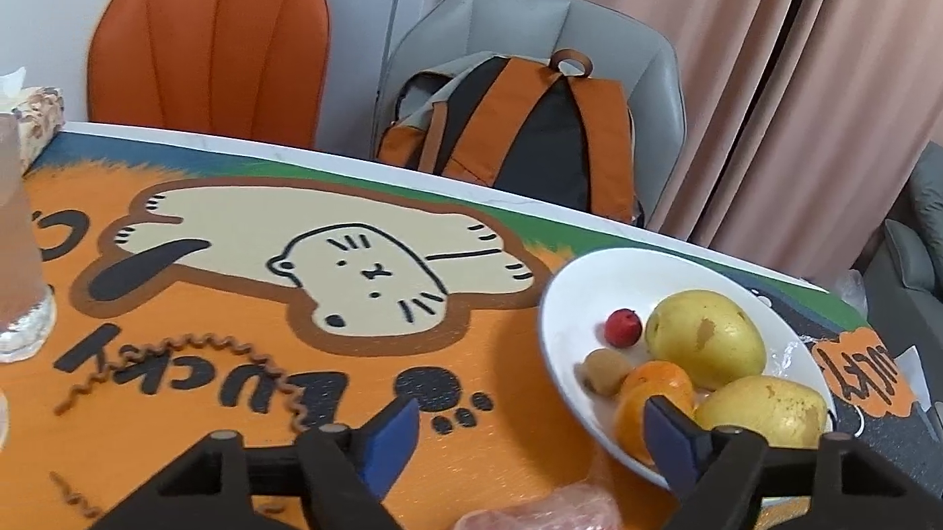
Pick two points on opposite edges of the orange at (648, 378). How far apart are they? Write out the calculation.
True size ≈ 3.4 cm
Edge pixels: (625, 378), (690, 379)
Size in the image = √((690 − 625)² + (379 − 378)²) = 65 px
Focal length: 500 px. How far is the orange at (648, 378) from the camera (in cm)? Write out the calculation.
Depth = focal length × true size / size in the image = 500 × 3.4 / 65 = 26.2 cm
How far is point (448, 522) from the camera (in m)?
0.206
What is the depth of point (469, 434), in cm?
24.8
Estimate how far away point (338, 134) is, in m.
0.970
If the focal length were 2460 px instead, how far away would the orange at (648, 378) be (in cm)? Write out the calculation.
Depth = focal length × true size / size in the image = 2460 × 3.4 / 65 = 128.7 cm
